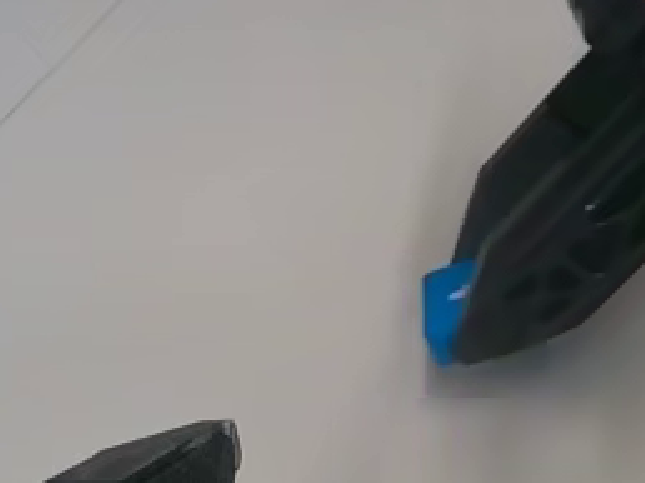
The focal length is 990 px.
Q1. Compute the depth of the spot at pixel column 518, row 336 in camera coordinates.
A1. The spot at pixel column 518, row 336 sits about 22.1cm away.

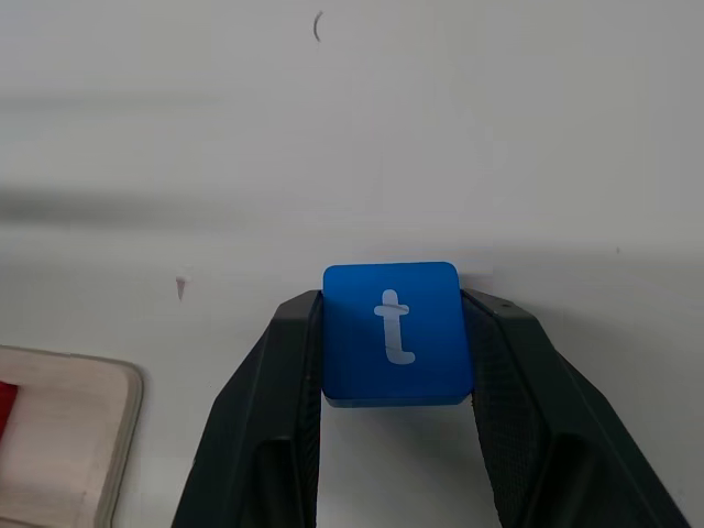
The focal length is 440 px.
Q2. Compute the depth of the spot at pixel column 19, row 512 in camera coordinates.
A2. The spot at pixel column 19, row 512 sits about 11.6cm away.

